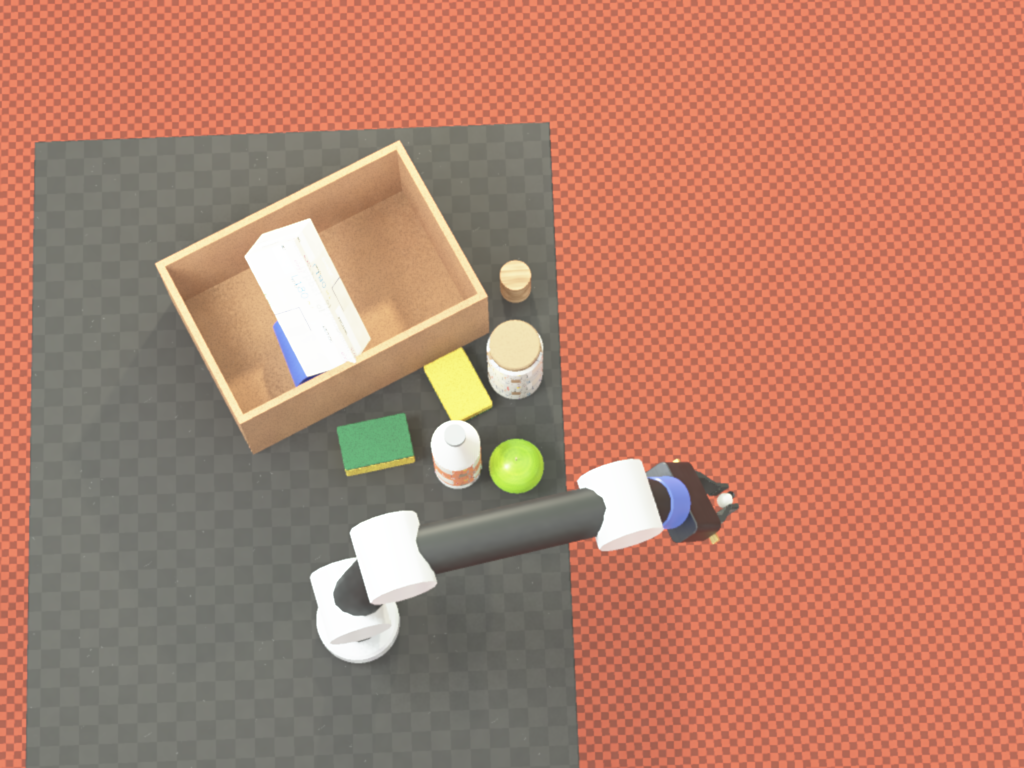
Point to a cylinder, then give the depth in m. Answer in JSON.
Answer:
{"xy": [515, 281], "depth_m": 3.501}

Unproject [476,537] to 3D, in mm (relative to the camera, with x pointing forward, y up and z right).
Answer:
(3088, -192, -44)

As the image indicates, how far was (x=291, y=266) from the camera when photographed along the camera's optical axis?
3.31 metres

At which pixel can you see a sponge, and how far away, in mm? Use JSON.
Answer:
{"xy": [458, 386], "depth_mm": 3495}

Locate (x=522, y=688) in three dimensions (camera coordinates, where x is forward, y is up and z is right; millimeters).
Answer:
(3404, -421, 14)

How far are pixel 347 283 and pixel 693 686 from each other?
112.3 centimetres

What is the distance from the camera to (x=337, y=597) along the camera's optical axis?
321.8 cm

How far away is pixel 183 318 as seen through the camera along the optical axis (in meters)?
3.42

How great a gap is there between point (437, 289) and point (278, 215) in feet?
0.88

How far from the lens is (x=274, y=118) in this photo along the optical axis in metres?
4.56

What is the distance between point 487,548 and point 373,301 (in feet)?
1.93

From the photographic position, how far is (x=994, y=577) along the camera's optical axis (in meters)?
4.32

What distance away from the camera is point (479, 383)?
11.472 feet

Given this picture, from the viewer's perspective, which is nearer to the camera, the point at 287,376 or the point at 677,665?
the point at 287,376

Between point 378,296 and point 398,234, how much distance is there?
98 millimetres

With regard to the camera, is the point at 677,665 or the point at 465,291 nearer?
the point at 465,291

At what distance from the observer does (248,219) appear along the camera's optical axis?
11.193 feet

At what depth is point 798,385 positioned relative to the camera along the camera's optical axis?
441.9 centimetres

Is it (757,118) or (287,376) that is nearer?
(287,376)
